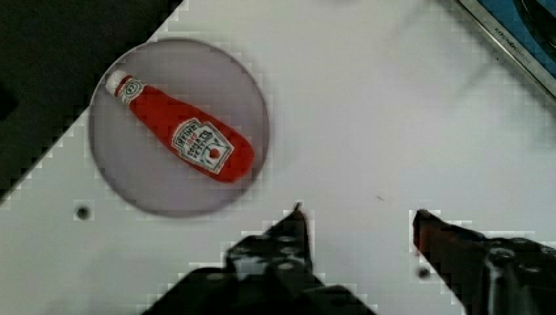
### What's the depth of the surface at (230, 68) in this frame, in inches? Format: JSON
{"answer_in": 22.5}

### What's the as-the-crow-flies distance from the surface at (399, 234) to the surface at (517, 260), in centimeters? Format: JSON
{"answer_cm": 49.0}

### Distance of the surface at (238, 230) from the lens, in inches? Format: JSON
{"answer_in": 22.8}

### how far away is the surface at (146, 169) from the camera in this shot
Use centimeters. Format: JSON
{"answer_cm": 56.4}

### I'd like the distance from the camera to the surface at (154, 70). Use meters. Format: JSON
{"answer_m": 0.555}

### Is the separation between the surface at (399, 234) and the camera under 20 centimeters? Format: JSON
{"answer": false}

